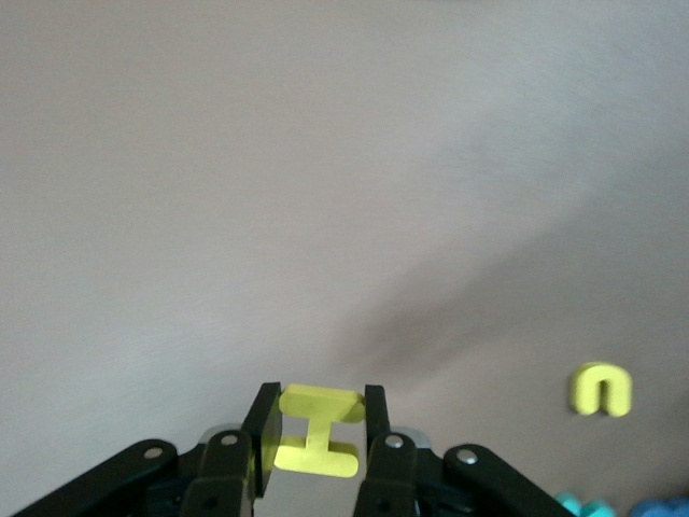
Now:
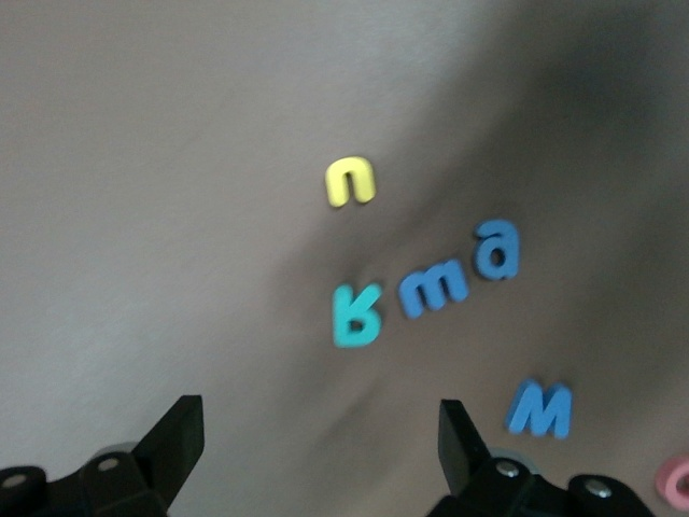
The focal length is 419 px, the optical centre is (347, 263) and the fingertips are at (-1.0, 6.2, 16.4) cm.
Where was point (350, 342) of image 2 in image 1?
out of view
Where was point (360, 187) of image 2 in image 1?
[613, 401]
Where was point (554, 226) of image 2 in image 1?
out of view
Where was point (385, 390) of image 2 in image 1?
out of view
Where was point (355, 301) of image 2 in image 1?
out of view
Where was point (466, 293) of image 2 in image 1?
out of view
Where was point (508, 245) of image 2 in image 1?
out of view
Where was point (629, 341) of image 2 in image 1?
out of view
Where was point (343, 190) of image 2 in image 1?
[594, 398]
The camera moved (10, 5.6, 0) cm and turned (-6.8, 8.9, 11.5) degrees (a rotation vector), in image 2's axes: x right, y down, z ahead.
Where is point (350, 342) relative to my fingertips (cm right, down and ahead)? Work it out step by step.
Match in image 1: out of view, so can't triangulate
Depth by eye ≈ 23.6 cm
Right of the camera = (x − centre x) × depth / focal length = (350 − 347) × 23.6 / 419 = 0.2 cm
Down from the camera = (y − centre y) × depth / focal length = (342 − 263) × 23.6 / 419 = 4.4 cm
Offset = (right, down, depth) − fingertips = (0.2, 4.4, 23.6) − (-1.0, 6.2, 16.4) = (1.2, -1.8, 7.2) cm
Between the fingers? no
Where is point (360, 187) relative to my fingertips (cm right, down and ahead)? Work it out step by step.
Match in image 1: (613, 401)
Lens distortion: small
Without the rotation = (613, 401) rotated by (6.8, -8.9, -11.5) degrees = (539, 296)
Disparity in x = 539 − 360 = 179 px
Pixels from centre = 539 − 347 = 192 px
Depth = (focal length × move right − pixels from centre × move ahead) / disparity = (419 × 10 − 192 × 0) / 179 = (4190 − 0) / 179 = 4190 / 179 = 23.4 cm
Right of the camera = (x − centre x) × depth / focal length = (360 − 347) × 23.4 / 419 = 0.7 cm
Down from the camera = (y − centre y) × depth / focal length = (187 − 263) × 23.4 / 419 = -4.2 cm
Offset = (right, down, depth) − fingertips = (0.7, -4.2, 23.4) − (-1.0, 6.2, 16.4) = (1.7, -10.4, 7.0) cm
Between the fingers? no
